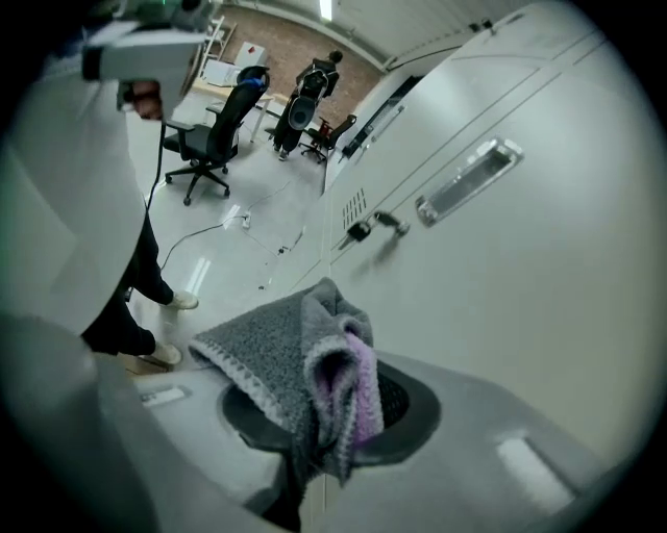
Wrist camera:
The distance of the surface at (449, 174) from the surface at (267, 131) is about 3795 mm.
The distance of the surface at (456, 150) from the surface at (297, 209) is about 1886 mm.
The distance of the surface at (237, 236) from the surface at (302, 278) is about 1145 mm.
